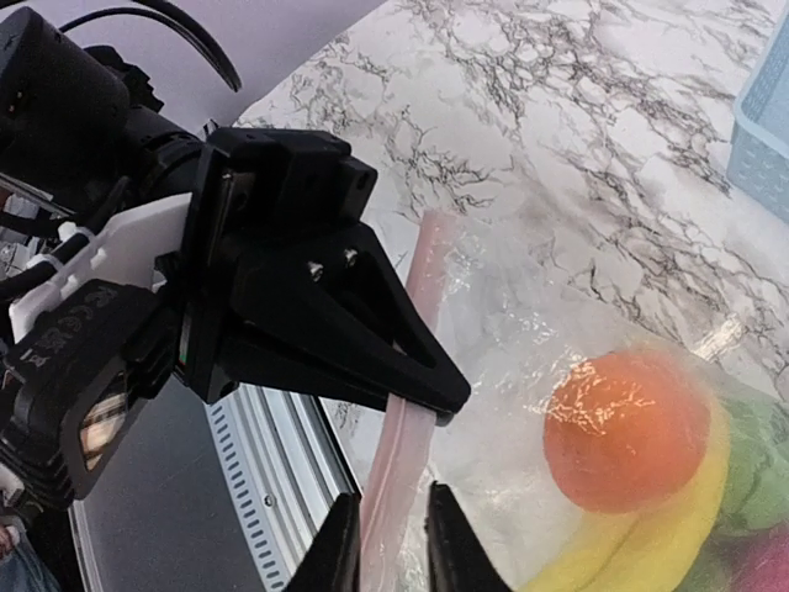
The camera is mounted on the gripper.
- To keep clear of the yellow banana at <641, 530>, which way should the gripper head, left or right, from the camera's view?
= left
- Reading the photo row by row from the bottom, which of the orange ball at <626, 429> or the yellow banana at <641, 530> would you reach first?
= the yellow banana
